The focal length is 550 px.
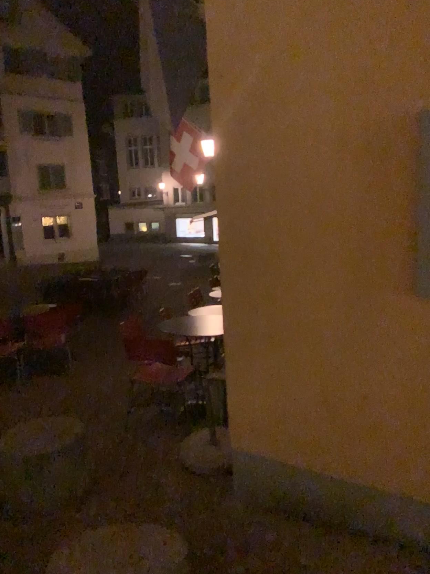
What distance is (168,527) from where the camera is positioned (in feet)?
9.30

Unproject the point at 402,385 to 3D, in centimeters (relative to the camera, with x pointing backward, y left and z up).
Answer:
(-230, -78, -41)

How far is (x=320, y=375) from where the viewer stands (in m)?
2.51

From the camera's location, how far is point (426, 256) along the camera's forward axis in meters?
2.13

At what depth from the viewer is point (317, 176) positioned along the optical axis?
2.34 metres

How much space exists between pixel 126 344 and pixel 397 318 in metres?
2.23

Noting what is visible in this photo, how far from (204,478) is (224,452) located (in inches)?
7.8

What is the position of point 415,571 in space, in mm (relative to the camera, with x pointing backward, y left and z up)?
(-2249, -818, -1160)

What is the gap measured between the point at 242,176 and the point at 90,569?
67.8 inches

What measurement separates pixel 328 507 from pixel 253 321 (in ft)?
3.10

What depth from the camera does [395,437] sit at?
2.36 meters

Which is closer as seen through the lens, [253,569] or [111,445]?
[253,569]

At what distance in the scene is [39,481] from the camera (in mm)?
3007

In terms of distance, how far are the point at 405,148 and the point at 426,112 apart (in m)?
0.15

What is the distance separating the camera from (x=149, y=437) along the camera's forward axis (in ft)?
13.7

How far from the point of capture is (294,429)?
264 centimetres

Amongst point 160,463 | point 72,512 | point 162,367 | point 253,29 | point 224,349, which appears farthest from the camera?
point 162,367

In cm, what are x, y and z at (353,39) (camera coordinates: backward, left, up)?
(-215, -54, 97)

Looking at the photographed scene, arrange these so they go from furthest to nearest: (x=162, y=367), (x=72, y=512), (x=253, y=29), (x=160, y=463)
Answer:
(x=162, y=367) > (x=160, y=463) > (x=72, y=512) > (x=253, y=29)

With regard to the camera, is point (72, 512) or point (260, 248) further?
point (72, 512)

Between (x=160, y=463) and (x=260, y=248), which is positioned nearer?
(x=260, y=248)

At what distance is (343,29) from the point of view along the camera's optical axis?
217 centimetres

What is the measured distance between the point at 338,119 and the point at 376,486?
1.59 meters
